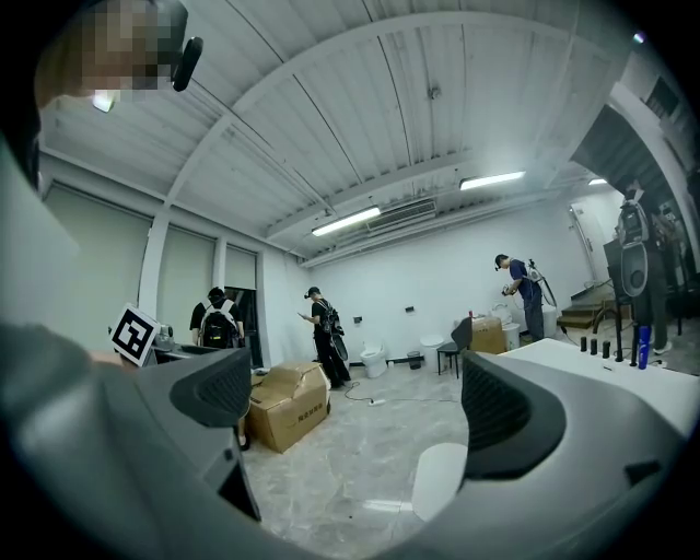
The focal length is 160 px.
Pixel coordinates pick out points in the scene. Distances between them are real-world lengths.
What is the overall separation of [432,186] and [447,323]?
244.3 cm

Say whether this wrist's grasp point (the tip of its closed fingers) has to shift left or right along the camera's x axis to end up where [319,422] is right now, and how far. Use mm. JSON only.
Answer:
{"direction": "left", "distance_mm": 355}

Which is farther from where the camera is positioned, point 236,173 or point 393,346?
point 393,346

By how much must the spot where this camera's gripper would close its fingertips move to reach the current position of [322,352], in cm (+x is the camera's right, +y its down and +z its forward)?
(-49.6, 116.5, 234.2)

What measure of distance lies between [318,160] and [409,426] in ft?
9.561

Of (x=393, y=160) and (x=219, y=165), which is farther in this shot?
(x=393, y=160)

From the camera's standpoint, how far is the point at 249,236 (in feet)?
8.680

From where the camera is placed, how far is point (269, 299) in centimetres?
277.8

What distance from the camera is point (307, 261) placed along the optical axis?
12.100 feet

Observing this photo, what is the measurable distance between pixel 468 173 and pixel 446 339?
2907 mm

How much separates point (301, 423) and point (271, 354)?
61.53 inches

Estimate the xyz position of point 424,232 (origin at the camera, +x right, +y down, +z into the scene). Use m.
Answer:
(1.467, -0.895, 3.216)

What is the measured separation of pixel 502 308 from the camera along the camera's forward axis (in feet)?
7.469

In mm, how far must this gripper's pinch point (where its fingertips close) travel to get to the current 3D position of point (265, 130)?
2015

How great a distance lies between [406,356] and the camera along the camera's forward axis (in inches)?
117.30

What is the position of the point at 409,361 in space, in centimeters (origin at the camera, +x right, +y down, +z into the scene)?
(98.3, 152.0, 265.7)

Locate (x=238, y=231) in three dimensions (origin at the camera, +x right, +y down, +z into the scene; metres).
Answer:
(-1.837, -0.709, 2.290)

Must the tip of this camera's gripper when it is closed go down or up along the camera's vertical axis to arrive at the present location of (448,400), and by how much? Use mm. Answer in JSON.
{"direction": "down", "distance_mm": 1285}

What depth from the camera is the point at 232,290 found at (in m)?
2.388

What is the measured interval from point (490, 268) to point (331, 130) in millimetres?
3410

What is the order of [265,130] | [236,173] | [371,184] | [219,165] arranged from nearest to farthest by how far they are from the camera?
[265,130] → [219,165] → [236,173] → [371,184]

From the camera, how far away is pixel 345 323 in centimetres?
354.2

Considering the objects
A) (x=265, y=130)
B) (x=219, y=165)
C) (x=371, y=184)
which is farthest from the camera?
(x=371, y=184)

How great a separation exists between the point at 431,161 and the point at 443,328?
278.1 centimetres

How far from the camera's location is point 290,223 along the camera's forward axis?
8.253 ft

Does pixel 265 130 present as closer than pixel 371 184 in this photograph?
Yes

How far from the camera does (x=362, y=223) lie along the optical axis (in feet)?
10.505
